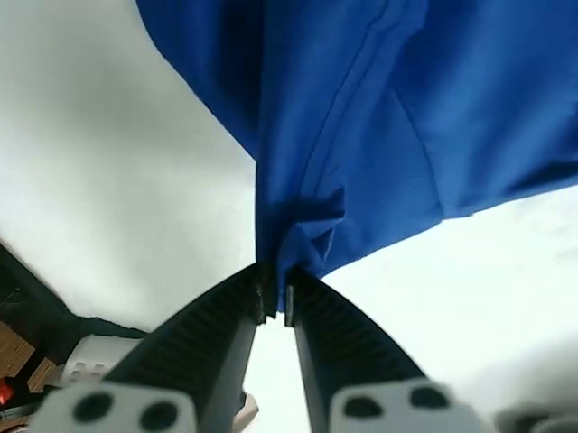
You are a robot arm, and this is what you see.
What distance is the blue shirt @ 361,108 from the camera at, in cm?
13.8 cm
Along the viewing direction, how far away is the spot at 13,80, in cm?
15.3 cm
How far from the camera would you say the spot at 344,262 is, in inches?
6.7 in
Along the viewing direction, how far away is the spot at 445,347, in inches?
8.1 in
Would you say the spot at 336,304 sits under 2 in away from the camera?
No
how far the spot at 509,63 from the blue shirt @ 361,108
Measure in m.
0.048 m
